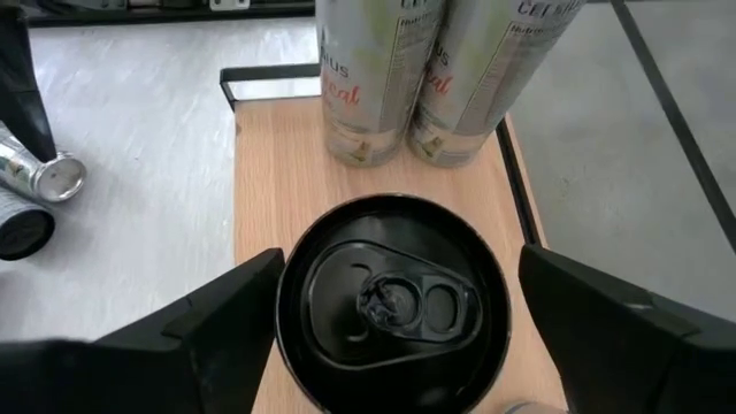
Laterally, the soda can at (499,33) lies away from the gripper tips by 45 mm right.
Only counting the approach direction, the soda can at (499,33) is forward of the fingertip plane by 77 mm.
On the wrist cam picture, the soda can at (499,33) is away from where the fingers aim, vertically, by 68 mm up.
